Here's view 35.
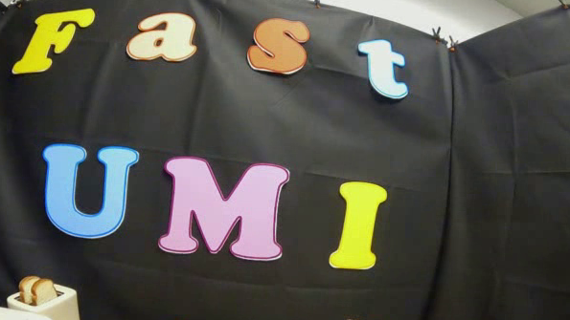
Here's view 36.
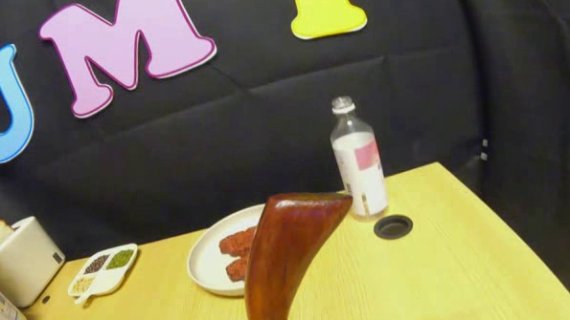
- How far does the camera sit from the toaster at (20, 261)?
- 45.7 centimeters
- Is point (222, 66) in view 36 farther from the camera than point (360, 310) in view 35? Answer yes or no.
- No
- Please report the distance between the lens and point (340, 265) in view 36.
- 34.9 centimeters
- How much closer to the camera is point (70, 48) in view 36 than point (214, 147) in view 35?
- 35.6 centimeters
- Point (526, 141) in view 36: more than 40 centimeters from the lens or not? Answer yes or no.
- Yes
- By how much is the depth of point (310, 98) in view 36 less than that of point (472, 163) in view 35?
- 36.7 centimeters
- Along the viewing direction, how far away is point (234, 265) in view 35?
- 81.8 centimeters
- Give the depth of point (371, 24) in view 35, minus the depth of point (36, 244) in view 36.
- 56.5 centimeters
